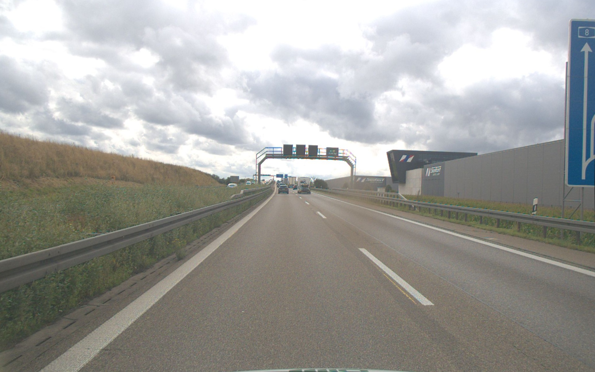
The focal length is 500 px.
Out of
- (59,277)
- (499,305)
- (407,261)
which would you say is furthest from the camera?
(407,261)

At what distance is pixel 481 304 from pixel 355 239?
26.8 ft

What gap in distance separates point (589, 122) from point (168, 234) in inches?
610

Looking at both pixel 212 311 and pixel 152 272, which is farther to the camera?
pixel 152 272

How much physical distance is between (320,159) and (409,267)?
64.2 metres

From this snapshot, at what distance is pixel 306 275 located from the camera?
28.9 ft

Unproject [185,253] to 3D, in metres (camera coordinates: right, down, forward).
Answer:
(-2.46, 1.41, 10.51)

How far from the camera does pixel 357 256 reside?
11325 mm

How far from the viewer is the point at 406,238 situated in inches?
608

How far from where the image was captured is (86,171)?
206 ft

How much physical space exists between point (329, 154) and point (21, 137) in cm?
3940

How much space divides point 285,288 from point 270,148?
6581cm

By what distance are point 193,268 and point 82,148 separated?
2749 inches

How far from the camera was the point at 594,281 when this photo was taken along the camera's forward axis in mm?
8653

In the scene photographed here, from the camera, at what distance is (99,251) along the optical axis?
23.1 ft

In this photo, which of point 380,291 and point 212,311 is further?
point 380,291

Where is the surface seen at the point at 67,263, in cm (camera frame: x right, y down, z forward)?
(-278, 90, 591)

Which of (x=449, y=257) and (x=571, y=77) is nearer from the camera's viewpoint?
(x=449, y=257)

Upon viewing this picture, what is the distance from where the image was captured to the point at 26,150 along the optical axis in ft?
171

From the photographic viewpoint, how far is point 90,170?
65.0m

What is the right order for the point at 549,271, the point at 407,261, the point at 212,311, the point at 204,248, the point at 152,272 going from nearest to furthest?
the point at 212,311, the point at 152,272, the point at 549,271, the point at 407,261, the point at 204,248

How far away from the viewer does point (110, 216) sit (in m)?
8.99

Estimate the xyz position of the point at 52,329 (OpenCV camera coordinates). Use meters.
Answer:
(-2.68, 1.50, 5.37)
